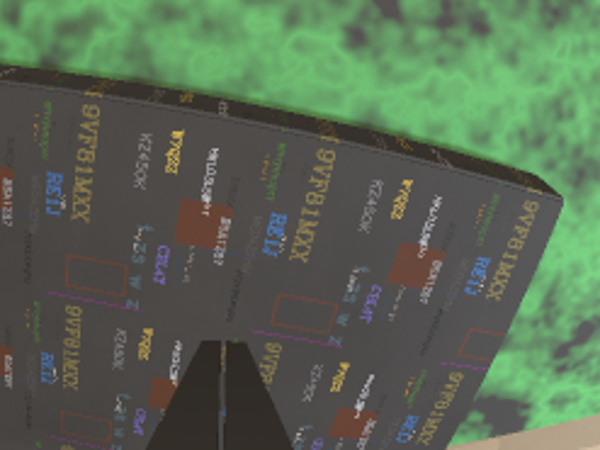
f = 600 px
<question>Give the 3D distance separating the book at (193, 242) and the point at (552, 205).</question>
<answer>10.0 centimeters.</answer>
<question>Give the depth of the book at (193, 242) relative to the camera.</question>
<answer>15.5 centimeters.</answer>
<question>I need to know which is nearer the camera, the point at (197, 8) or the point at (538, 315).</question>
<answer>The point at (197, 8).</answer>
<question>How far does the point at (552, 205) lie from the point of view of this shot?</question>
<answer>15.7 centimeters.</answer>
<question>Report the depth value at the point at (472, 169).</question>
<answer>15.6 centimeters.</answer>
